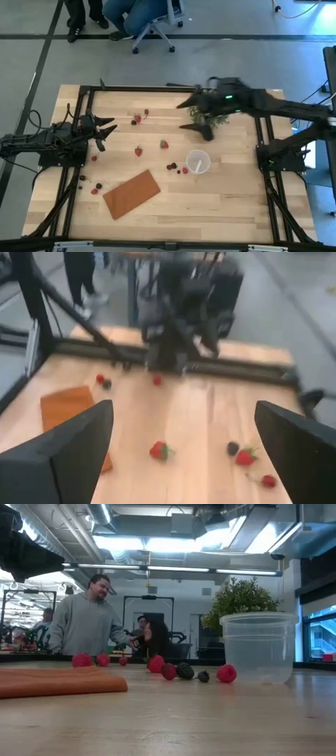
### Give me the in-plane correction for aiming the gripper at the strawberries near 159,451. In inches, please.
Roughly 0.5 inches left and 9.5 inches down.

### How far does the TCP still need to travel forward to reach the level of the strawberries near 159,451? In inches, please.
10.8 inches or so.

